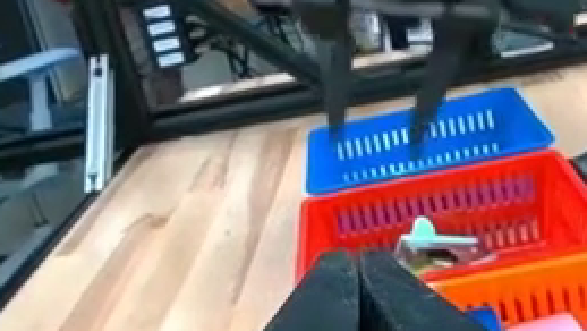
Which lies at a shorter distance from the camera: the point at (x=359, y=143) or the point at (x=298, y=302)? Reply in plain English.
Of the point at (x=359, y=143) and the point at (x=298, y=302), the shallower in depth is the point at (x=298, y=302).
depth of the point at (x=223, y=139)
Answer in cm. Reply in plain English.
In camera coordinates, the point at (x=223, y=139) has a depth of 77.5 cm.
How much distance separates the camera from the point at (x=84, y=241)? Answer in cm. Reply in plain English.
In camera coordinates, the point at (x=84, y=241) has a depth of 61.5 cm.
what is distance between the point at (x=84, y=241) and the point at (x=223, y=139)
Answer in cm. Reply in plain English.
The segment joining the point at (x=84, y=241) and the point at (x=223, y=139) has a length of 20.9 cm.
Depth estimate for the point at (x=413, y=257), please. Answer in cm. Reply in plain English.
The depth of the point at (x=413, y=257) is 42.3 cm.
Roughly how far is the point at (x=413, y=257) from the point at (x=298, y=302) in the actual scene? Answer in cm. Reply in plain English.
In the real scene, the point at (x=413, y=257) and the point at (x=298, y=302) are separated by 34.5 cm, point to point.
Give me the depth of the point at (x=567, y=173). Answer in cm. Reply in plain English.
The depth of the point at (x=567, y=173) is 40.2 cm.
